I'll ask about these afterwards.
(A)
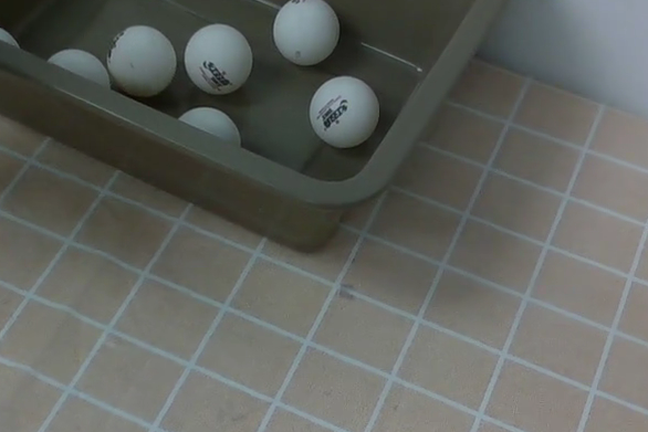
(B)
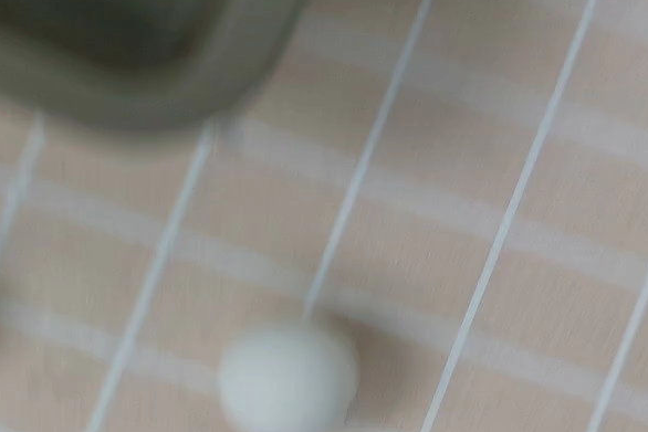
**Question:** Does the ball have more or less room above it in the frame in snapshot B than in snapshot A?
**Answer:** more

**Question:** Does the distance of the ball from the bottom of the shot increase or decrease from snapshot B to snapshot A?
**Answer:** increase

